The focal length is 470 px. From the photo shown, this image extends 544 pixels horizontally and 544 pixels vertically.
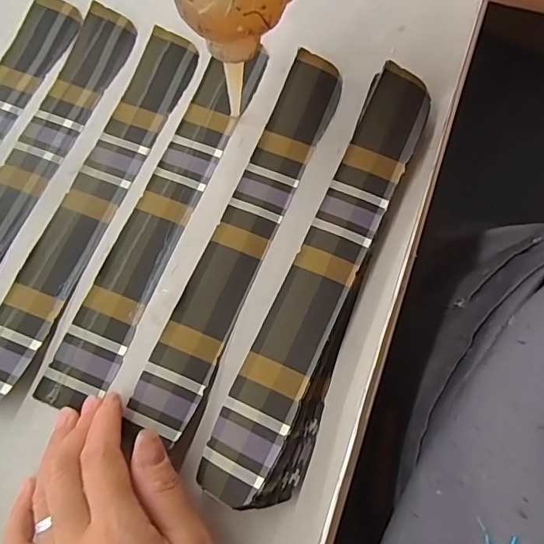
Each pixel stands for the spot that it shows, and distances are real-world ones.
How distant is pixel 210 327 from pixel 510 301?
0.203 metres

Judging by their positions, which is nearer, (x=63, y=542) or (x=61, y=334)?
(x=63, y=542)

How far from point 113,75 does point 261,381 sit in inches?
9.10

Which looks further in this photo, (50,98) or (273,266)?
(50,98)

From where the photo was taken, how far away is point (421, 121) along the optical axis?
29.1cm

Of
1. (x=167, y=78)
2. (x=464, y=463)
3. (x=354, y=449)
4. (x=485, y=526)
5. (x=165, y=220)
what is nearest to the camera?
(x=485, y=526)

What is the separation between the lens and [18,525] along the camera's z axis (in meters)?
0.224

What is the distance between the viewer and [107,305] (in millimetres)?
275

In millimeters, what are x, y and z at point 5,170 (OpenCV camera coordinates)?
(-171, -65, 301)

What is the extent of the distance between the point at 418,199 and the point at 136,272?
176mm

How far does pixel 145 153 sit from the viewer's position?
30.6 cm

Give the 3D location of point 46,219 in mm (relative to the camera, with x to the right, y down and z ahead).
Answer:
(-139, -33, 291)

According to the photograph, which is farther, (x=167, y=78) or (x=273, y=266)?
(x=167, y=78)

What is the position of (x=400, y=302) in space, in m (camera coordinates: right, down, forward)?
(0.074, 0.017, 0.273)

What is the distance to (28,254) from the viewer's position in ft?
0.935

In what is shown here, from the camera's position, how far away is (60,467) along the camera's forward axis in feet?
0.695

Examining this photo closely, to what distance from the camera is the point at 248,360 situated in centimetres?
25.2

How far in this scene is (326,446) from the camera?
24.7 cm

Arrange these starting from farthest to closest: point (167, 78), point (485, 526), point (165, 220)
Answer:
point (167, 78)
point (165, 220)
point (485, 526)

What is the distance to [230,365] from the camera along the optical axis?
257mm

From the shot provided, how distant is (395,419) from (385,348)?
0.091m

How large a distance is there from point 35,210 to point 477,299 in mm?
308

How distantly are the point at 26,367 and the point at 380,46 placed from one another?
0.306 meters
